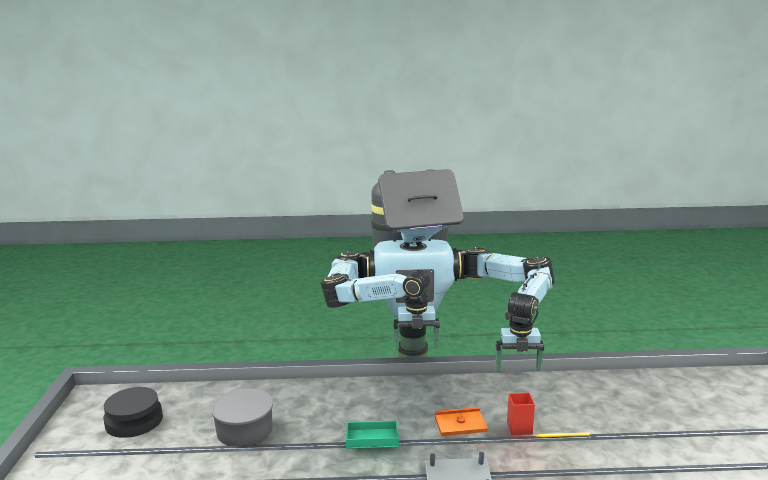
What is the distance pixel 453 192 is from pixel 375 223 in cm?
37.0

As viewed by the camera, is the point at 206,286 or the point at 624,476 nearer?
the point at 624,476

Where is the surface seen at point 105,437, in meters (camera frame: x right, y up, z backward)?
(-0.880, -0.624, -2.075)

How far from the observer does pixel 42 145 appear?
5.97 meters

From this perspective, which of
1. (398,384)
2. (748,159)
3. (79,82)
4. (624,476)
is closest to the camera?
(624,476)

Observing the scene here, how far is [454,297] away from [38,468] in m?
3.42

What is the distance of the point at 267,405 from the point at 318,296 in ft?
9.72

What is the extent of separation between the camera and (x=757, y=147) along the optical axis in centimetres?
619.7

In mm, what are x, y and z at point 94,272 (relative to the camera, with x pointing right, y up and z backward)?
(-2449, -275, -5554)

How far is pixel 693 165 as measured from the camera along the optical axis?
6234 millimetres

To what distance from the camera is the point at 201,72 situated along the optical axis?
19.033 feet

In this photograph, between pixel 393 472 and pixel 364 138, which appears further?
pixel 364 138

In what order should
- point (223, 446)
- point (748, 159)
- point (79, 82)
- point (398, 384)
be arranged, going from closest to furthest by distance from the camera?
point (223, 446) < point (398, 384) < point (79, 82) < point (748, 159)

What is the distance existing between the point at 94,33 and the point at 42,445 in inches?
180.64

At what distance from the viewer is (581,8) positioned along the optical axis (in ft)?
18.80

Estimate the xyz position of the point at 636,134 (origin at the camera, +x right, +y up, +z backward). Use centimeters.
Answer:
(235.2, 98.3, -611.7)

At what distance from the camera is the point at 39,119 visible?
5889mm

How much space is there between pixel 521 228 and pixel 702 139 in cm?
186.1

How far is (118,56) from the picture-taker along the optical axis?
18.811 ft

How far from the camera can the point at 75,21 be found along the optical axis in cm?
562.7

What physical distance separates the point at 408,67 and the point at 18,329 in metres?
3.73

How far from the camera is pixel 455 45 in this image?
5798 millimetres
